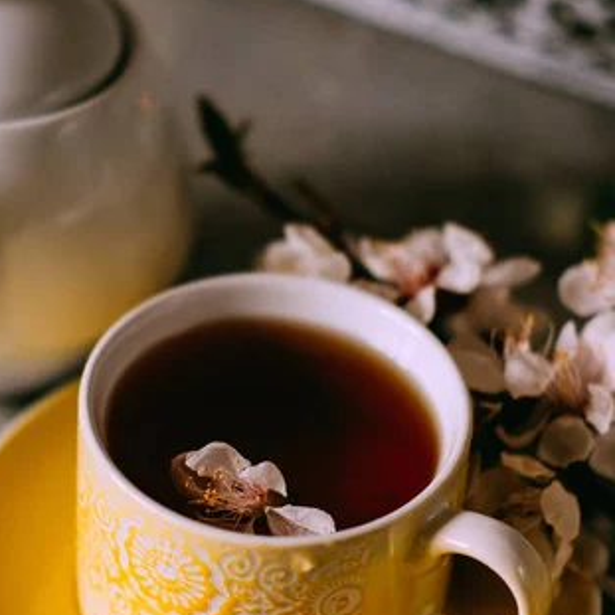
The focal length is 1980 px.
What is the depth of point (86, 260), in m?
0.51
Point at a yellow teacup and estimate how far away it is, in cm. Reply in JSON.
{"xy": [291, 586], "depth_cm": 41.7}
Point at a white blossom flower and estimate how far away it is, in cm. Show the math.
Location: (438, 265)
Edge pixels: (354, 256), (538, 267)
Size in the image = sqrt((538 - 354)^2 + (267 - 256)^2) = 184 px
Physical size: about 4.7 cm
Depth = focal length * physical size / size in the image = 1980 * 4.7 / 184 = 50.6 cm
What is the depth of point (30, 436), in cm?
50.8
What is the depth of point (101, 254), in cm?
50.8
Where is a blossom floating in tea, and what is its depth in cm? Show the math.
Location: (242, 495)
Edge pixels: (173, 463), (333, 532)
Size in the image = sqrt((333 - 173)^2 + (532 - 463)^2) = 174 px
Physical size: about 3.9 cm
Depth = focal length * physical size / size in the image = 1980 * 3.9 / 174 = 44.4 cm
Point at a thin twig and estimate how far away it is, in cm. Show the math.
Location: (250, 176)
Edge pixels: (198, 113), (347, 252)
Size in the image = sqrt((347 - 198)^2 + (252 - 113)^2) = 204 px
Physical size: about 5.6 cm
Depth = focal length * physical size / size in the image = 1980 * 5.6 / 204 = 54.4 cm
